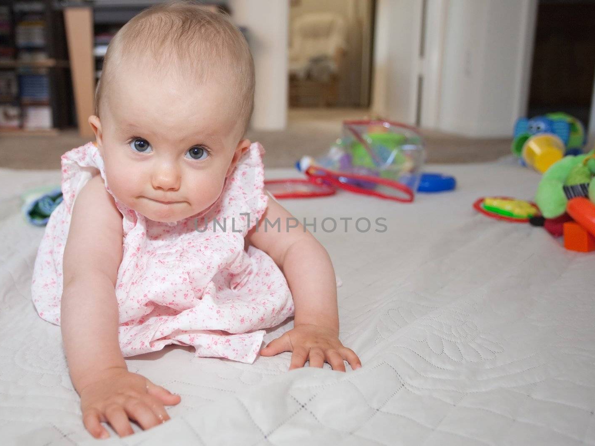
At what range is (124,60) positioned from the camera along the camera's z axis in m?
0.55

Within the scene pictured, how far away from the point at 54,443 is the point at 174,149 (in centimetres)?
28

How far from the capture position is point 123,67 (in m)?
0.54

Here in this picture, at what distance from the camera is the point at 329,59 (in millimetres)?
6065

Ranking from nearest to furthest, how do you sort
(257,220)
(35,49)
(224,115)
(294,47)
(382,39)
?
(224,115) < (257,220) < (35,49) < (382,39) < (294,47)

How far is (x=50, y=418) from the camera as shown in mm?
455

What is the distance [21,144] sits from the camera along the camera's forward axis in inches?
96.6

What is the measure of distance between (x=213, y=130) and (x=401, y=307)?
329mm

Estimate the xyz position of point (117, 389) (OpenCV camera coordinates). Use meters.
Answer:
(-0.15, 0.14, 0.46)

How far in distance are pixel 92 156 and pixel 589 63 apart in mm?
4598

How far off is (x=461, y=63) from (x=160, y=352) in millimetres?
3033

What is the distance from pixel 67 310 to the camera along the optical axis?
539mm

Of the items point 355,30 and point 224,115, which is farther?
point 355,30

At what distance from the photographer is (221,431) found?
414 mm

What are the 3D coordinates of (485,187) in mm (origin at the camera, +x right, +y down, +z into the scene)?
(530, -101, 1533)

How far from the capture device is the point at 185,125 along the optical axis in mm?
535

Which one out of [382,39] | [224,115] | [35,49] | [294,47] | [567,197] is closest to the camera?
[224,115]

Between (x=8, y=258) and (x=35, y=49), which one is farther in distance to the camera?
(x=35, y=49)

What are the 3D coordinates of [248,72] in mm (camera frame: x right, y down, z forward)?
(-54, -165, 593)

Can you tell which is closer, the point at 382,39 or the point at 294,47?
the point at 382,39

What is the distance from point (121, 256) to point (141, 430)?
0.84 feet

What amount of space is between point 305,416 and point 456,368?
0.18 meters

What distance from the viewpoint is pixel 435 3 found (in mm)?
3418
